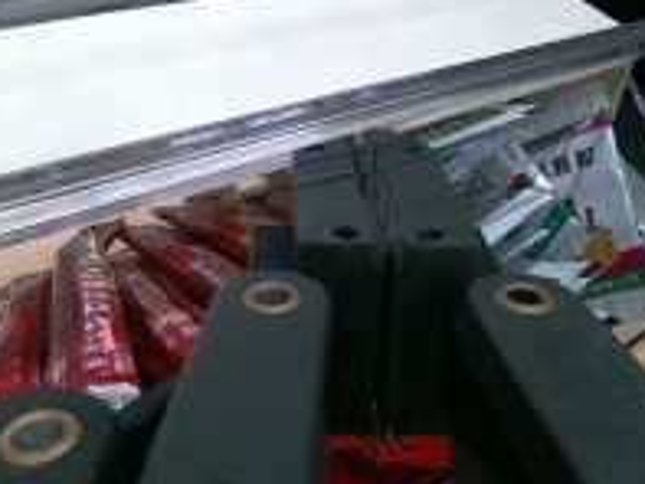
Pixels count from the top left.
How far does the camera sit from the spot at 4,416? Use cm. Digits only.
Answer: 6.1
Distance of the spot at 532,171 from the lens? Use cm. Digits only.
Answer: 24.8
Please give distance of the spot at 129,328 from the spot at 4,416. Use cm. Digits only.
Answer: 13.2
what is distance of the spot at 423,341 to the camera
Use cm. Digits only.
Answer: 8.9
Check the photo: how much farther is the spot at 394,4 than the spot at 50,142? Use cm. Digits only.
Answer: 7.9
